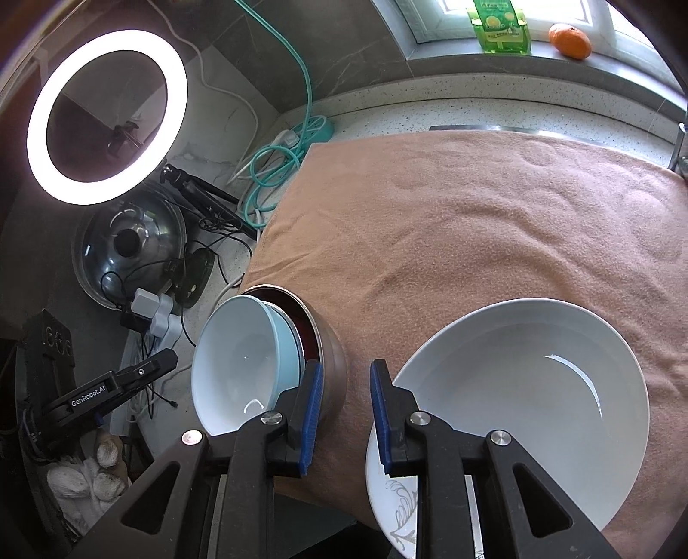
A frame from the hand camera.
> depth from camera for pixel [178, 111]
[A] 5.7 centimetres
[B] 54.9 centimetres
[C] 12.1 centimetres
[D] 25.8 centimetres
D
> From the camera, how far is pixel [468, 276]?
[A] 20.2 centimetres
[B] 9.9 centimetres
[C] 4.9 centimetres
A
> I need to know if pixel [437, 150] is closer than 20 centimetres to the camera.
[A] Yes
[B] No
B
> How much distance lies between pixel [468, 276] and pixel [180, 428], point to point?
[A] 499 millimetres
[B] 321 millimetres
A
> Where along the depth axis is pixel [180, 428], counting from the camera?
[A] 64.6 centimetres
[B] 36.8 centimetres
B
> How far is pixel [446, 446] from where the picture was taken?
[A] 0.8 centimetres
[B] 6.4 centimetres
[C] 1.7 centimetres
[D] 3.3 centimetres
B
